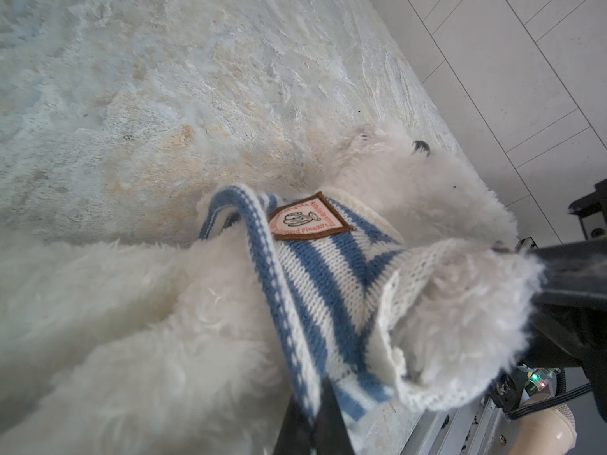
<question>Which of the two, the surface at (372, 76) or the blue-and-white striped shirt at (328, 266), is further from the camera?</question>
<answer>The surface at (372, 76) is farther.</answer>
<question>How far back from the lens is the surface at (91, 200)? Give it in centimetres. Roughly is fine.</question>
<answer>Roughly 18cm from the viewpoint.</answer>
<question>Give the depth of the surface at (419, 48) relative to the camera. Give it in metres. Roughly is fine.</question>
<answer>Its depth is about 0.63m.</answer>
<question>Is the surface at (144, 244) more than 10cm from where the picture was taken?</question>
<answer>Yes.</answer>
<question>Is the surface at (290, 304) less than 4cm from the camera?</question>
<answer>No.</answer>
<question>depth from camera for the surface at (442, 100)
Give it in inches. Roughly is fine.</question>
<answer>Roughly 24in from the viewpoint.</answer>
